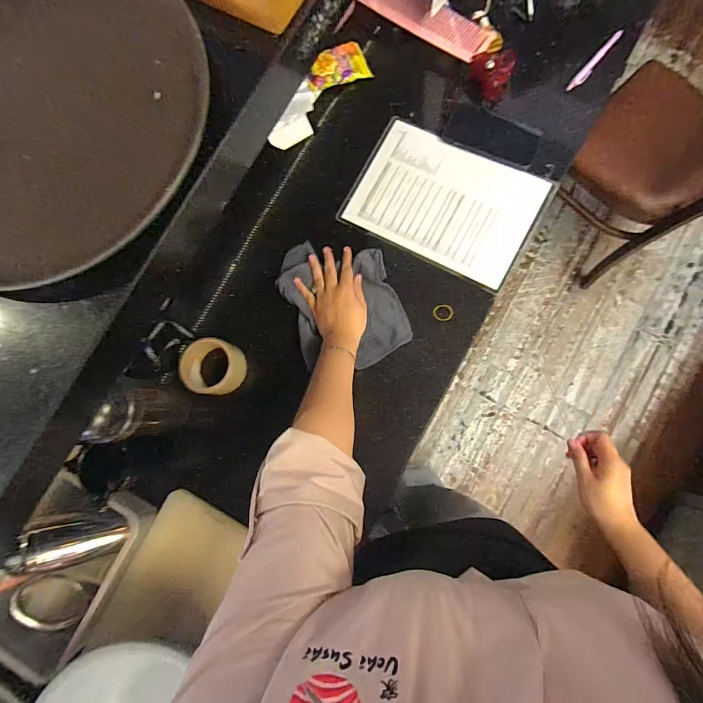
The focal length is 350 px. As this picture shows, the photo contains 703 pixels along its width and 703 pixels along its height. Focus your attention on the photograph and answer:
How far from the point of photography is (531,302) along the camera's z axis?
1.432 meters

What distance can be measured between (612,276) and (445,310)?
1.242 metres

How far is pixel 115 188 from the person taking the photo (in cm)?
60.9

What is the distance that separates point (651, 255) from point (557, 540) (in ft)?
3.842

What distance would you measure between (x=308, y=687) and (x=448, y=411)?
1.286 meters

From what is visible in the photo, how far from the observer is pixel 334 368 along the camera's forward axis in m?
0.495

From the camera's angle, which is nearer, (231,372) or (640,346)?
(231,372)

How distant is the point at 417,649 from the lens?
0.214m

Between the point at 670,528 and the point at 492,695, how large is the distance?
1441 mm

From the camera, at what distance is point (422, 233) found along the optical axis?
2.060 feet

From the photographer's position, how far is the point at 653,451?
1298 millimetres

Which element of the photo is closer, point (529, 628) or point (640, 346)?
point (529, 628)

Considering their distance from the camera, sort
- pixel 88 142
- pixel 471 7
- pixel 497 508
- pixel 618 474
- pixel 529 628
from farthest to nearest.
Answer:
pixel 497 508 → pixel 471 7 → pixel 88 142 → pixel 618 474 → pixel 529 628

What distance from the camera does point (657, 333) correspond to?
1.382m

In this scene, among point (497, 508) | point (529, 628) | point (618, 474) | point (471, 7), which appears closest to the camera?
point (529, 628)

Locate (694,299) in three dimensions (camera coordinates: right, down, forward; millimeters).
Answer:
(1352, -201, 1376)

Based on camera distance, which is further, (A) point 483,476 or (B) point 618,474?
(A) point 483,476

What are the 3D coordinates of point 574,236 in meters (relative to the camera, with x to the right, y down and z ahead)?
(0.920, -0.470, 1.457)

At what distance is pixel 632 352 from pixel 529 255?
55.1 centimetres

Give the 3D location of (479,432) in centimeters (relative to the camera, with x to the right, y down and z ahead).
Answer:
(51.0, 32.1, 138.3)

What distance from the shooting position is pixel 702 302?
1.370 metres

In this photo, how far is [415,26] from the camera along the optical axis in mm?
650

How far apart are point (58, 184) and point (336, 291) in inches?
17.10
